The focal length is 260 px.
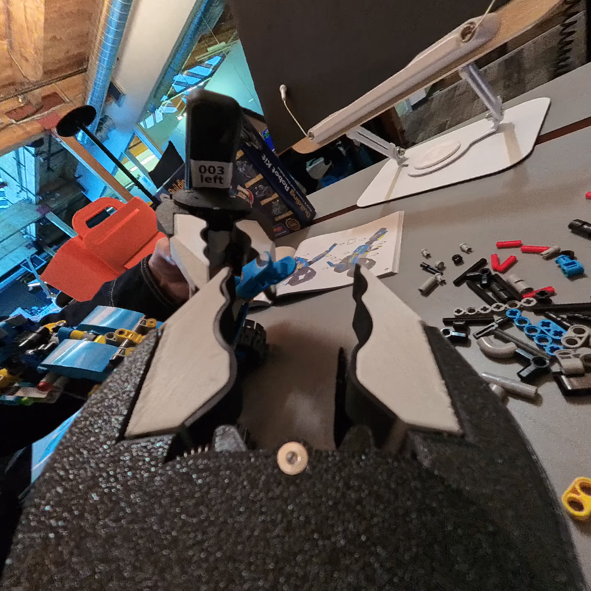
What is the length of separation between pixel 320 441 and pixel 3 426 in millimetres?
381

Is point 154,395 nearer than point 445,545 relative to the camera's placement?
No

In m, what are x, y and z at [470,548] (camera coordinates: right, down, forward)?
(0.027, 0.040, 0.041)

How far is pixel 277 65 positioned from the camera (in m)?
0.36

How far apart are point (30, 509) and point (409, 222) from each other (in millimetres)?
354

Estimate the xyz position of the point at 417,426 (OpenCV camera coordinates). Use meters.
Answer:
(0.029, 0.031, 0.061)

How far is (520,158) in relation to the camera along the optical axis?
27.2 cm

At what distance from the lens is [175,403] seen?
0.07m

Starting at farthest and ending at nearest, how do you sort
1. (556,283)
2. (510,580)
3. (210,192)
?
1. (210,192)
2. (556,283)
3. (510,580)

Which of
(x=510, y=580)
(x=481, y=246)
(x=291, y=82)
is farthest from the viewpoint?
(x=291, y=82)

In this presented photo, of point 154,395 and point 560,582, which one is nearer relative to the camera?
point 560,582

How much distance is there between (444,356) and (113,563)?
0.283 feet

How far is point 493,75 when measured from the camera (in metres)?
2.35

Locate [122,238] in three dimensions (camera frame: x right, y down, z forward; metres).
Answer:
(-0.521, -0.171, 0.771)

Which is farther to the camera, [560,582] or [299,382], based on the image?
[299,382]

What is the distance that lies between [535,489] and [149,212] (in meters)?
1.02

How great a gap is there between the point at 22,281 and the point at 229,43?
224.71 inches

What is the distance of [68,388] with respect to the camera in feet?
0.69

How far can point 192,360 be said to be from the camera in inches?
3.07

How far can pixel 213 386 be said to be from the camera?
71 millimetres

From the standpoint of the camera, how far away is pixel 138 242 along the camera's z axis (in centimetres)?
80.8

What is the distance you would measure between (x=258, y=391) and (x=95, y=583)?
234mm

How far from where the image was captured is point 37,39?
3134mm
